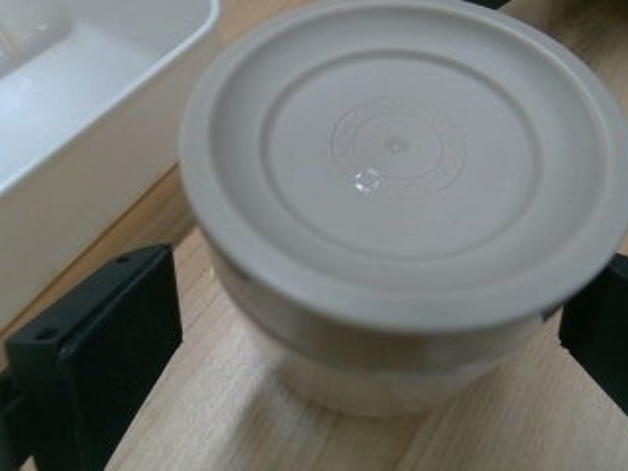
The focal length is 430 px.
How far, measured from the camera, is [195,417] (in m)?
0.13

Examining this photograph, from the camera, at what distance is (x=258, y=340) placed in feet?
0.46

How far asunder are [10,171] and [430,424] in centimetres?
19.6

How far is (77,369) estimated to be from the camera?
6.2cm

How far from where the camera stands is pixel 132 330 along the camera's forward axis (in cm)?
7.5

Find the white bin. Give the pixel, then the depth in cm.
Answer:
(24,148), 19.3 cm

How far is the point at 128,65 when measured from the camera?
216 mm

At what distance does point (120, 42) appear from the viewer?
0.726ft

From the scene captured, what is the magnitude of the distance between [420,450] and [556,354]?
55 millimetres

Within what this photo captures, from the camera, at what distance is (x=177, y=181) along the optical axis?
0.18 m

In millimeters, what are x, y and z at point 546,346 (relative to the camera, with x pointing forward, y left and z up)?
(138, -78, -37)

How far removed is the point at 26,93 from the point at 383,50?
7.60 inches

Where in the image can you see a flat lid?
(403, 159)

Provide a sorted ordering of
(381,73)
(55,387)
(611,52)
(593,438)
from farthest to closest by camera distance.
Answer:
(611,52) → (593,438) → (381,73) → (55,387)

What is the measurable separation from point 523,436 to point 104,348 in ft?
0.39

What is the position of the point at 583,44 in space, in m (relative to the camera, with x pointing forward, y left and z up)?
(0.215, -0.141, 0.100)

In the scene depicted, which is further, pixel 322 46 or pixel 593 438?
pixel 593 438

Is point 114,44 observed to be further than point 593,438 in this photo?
Yes

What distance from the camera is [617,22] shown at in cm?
22.2
